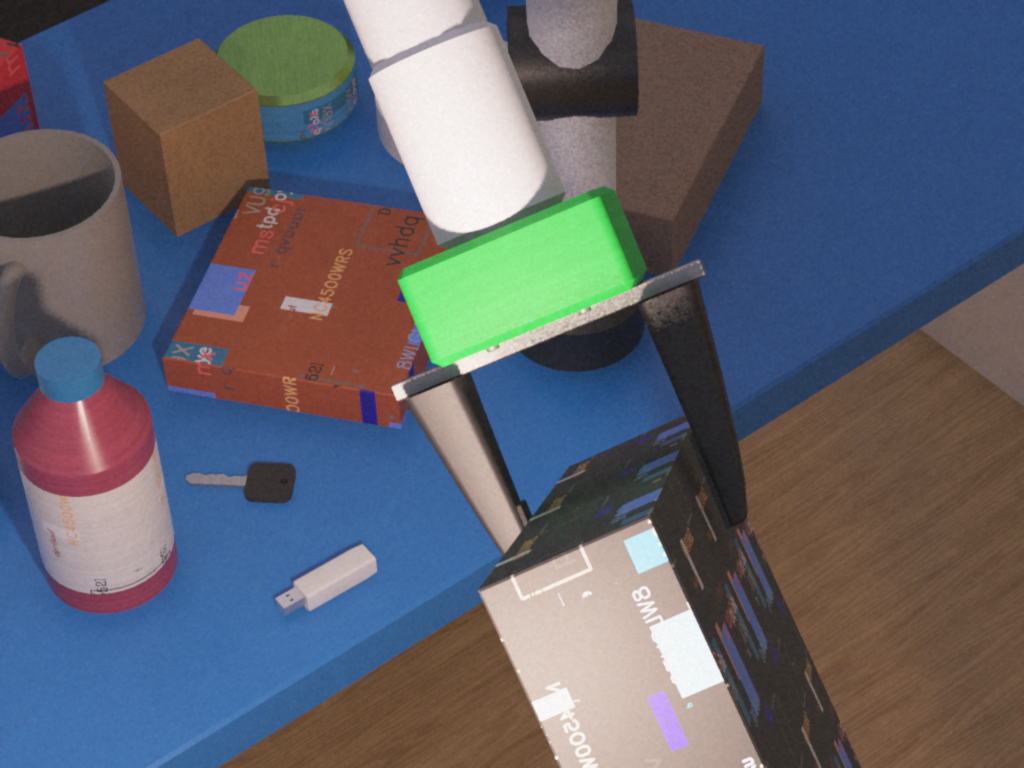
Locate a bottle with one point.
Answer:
(94,482)

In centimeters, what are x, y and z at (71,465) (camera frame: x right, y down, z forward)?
(-20.2, 3.7, 115.0)

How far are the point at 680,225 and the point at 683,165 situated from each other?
36 mm

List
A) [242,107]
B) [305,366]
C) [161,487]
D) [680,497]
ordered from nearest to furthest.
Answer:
[680,497]
[161,487]
[305,366]
[242,107]

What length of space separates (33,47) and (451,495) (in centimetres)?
46.1

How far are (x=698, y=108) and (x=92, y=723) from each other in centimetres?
49.5

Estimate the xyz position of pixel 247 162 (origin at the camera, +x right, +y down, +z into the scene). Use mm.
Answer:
(-149, -125, 1413)

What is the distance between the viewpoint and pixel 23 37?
6.209 ft

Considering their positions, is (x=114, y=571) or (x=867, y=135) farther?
(x=867, y=135)

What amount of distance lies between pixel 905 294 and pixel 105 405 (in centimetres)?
45.5

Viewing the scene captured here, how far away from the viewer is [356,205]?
139.0 cm

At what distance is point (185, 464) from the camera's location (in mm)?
1290

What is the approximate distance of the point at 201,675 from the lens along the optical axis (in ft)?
3.912

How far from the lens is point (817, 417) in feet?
7.811

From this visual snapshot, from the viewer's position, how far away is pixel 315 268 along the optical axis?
1355 mm

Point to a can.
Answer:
(295,74)

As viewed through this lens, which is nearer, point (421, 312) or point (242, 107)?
point (421, 312)

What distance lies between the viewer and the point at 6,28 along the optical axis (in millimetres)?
1877

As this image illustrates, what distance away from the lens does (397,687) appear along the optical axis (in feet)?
7.116
